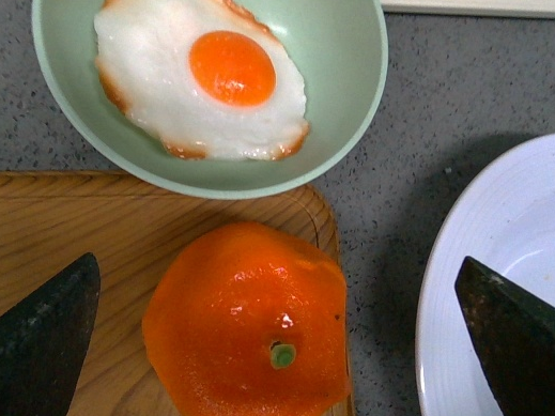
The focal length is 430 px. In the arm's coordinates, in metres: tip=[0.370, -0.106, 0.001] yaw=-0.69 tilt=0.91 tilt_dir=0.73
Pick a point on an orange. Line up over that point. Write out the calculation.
Orange: at (252, 333)
Where the gripper would land: (247, 289)
Error right in the image: about 0.002 m
Error up in the image: about -0.012 m
Image right, in the arm's axes = (cos(yaw), sin(yaw)) = (cos(-0.69), sin(-0.69)) = (0.771, -0.637)
Image up, in the arm's axes = (-sin(yaw), cos(yaw)) = (0.637, 0.771)
Move = error right * image right + error up * image up = 0.002 * (0.771, -0.637) + (-0.012) * (0.637, 0.771) = (-0.006, -0.011) m
New position = tip + move = (0.370, -0.106) + (-0.006, -0.011) = (0.364, -0.117) m
Distance to move = sqrt((-0.006)^2 + (-0.011)^2) = 0.013 m
Lined up before the move (within 0.02 m)? 0.013 < 0.02, so yes
